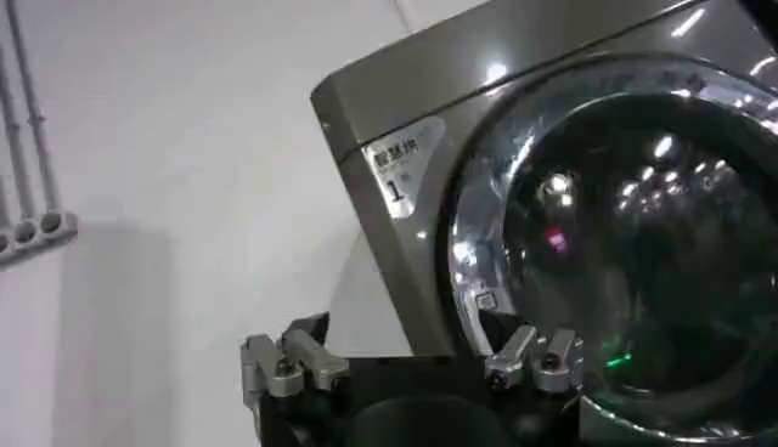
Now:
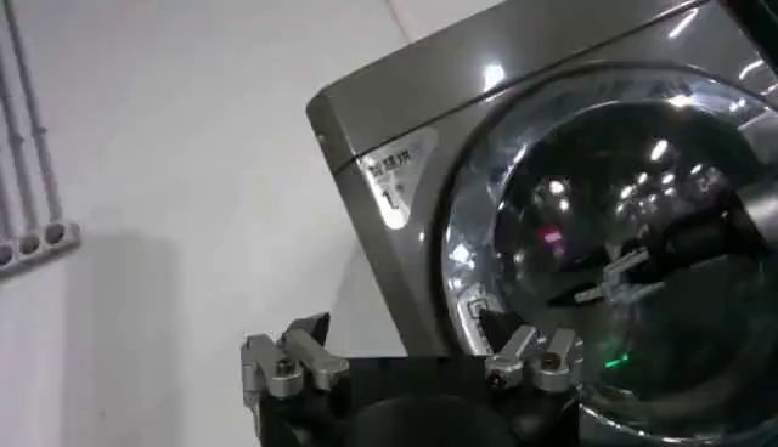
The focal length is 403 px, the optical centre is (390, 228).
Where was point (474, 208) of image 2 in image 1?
[482, 199]
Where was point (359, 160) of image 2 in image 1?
[363, 149]
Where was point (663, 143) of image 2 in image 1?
[670, 138]
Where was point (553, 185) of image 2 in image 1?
[556, 181]
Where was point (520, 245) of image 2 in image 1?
[527, 240]
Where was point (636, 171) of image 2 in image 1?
[641, 168]
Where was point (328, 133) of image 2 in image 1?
[333, 121]
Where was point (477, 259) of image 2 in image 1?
[481, 253]
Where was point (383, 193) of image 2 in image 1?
[388, 183]
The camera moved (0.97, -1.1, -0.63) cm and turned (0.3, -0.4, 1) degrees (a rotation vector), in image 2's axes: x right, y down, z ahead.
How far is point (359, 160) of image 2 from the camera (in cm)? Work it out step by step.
Same point in image 1: (363, 149)
Lens distortion: small
With the camera's turn undone = (363, 149) rotated by (-0.3, 0.4, -1) degrees = (364, 152)
Parallax in y = 152 - 160 = -8 px, too small to triangulate
Depth by eye: about 59.2 cm
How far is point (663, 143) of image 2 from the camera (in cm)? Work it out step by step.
Same point in image 1: (670, 138)
Lens distortion: small
With the camera's turn undone = (670, 138) rotated by (-0.3, 0.4, -1) degrees = (672, 135)
Parallax in x = 672 - 663 = 9 px, too small to triangulate
Depth by eye: about 56.3 cm
